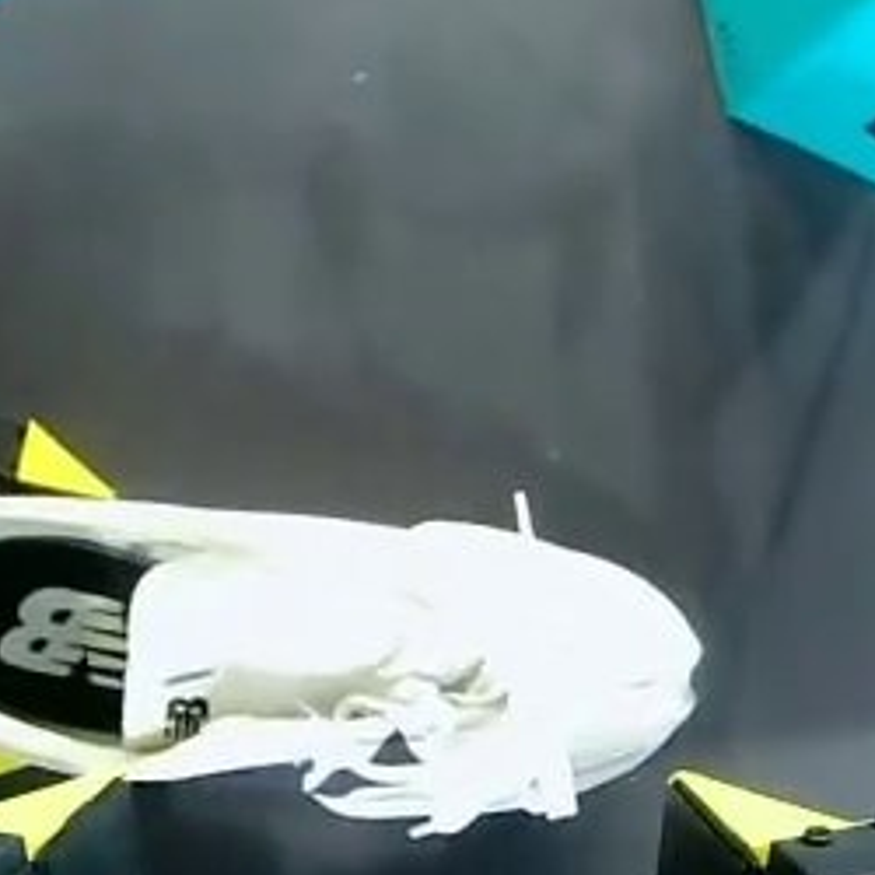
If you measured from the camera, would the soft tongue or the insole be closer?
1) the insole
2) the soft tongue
2)
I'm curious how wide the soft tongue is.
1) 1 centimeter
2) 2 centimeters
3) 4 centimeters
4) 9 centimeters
3)
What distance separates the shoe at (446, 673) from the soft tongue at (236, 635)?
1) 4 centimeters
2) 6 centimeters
2)
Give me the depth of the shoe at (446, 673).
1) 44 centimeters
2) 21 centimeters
2)
